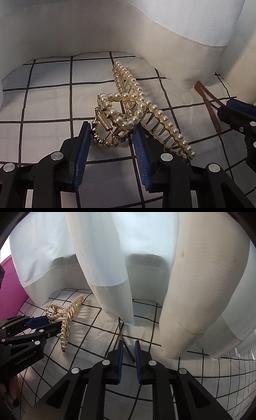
1. Is the thin brown hair clip near 210,113 less than 8 cm from the camera?
A) No
B) Yes
A)
2. Say how much deeper point 24,71 sits than point 216,5.
A) 7 cm
B) 2 cm
C) 4 cm
A)
3. How far back from the lens is the grid-print sheet near 46,99?
A) 14 cm
B) 7 cm
A)
4. Would you say point 209,101 lies more than 30 cm from where the camera is?
A) Yes
B) No
B)
5. Is it point 211,84 or point 26,137 that's closer to the camera?
A) point 26,137
B) point 211,84
A)
6. What distance is point 126,122 from the camera at?
A) 45 cm
B) 91 cm
C) 23 cm
D) 11 cm
D)
